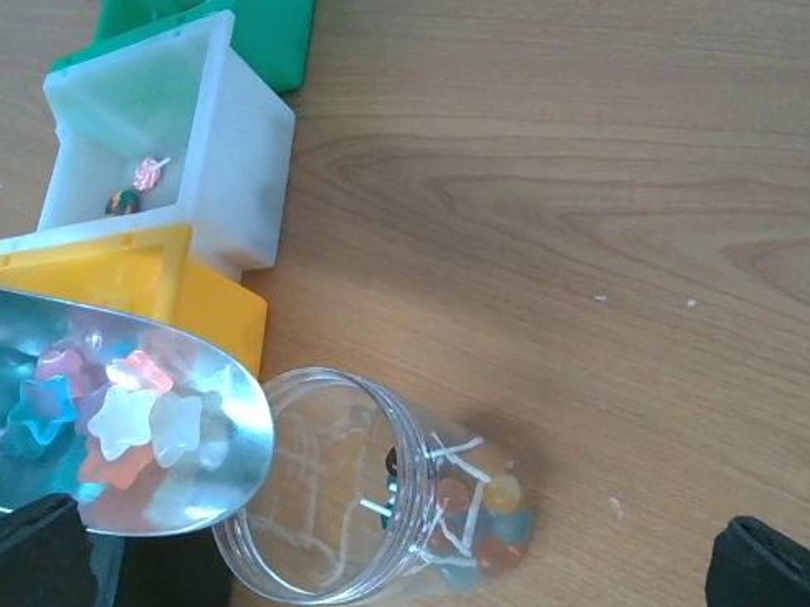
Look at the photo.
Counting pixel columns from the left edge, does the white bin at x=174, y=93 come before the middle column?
yes
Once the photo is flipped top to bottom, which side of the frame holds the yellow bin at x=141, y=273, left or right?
left
